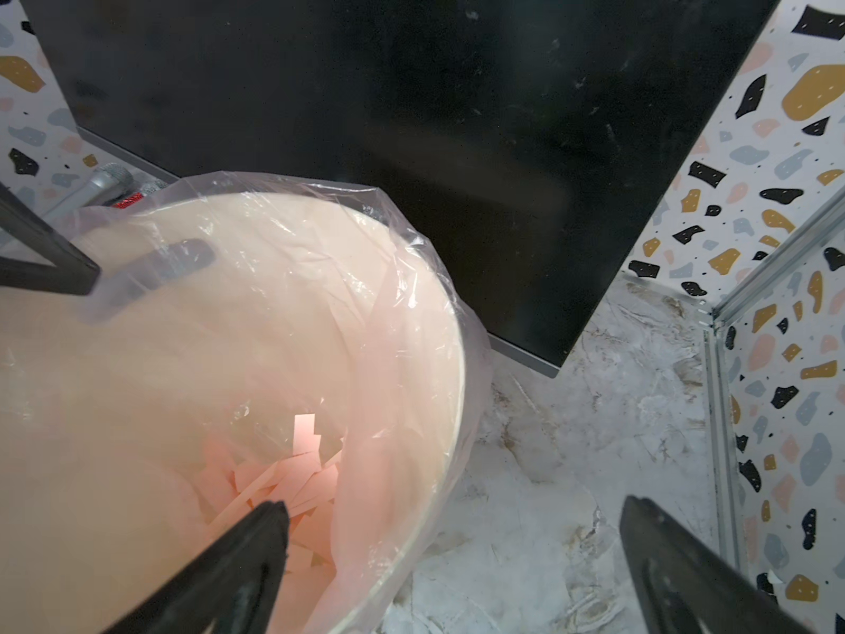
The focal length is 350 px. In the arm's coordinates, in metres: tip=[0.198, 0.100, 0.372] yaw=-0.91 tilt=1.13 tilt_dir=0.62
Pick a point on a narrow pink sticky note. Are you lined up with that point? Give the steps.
Narrow pink sticky note: pixel (312, 533)
Where the gripper would land, going straight down: (422, 588)
Error right in the picture ≈ -0.107 m
Error up in the picture ≈ 0.034 m
Picture right, in the arm's axes = (cos(yaw), sin(yaw)) = (cos(-0.91), sin(-0.91)) = (0.614, -0.790)
Picture up, in the arm's axes = (-sin(yaw), cos(yaw)) = (0.790, 0.614)
Move = error right × picture right + error up × picture up = -0.107 × (0.614, -0.790) + 0.034 × (0.790, 0.614) = (-0.039, 0.105) m
Goal = tip + move = (0.198, 0.100) + (-0.039, 0.105) = (0.159, 0.205) m
Distance to move = √((-0.039)² + 0.105²) = 0.112 m
Lined up (within 0.02 m)? 0.112 ≥ 0.02, so no
